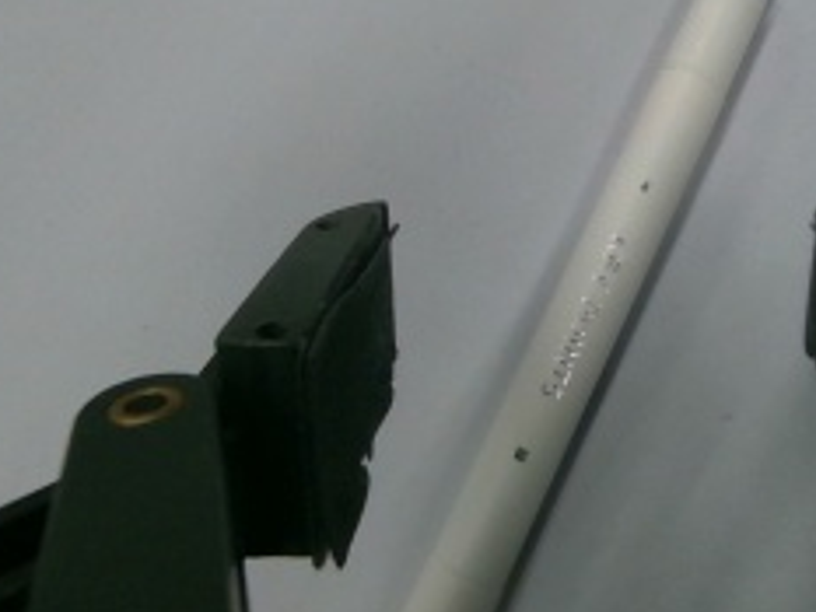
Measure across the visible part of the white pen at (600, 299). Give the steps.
Real size ≈ 1.3 cm
Endpoints: (557, 280), (630, 313)
Size in pixels = sqrt((630 - 557)^2 + (313 - 280)^2) = 80 px
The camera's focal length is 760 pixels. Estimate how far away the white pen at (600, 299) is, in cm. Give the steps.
Distance from the camera = focal length * real size / size in pixels = 760 * 1.3 / 80 = 12.3 cm
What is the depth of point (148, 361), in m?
0.155
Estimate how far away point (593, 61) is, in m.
0.150
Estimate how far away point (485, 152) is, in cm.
15.0
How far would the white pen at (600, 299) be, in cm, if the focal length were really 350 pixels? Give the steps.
Distance from the camera = focal length * real size / size in pixels = 350 * 1.3 / 80 = 5.7 cm
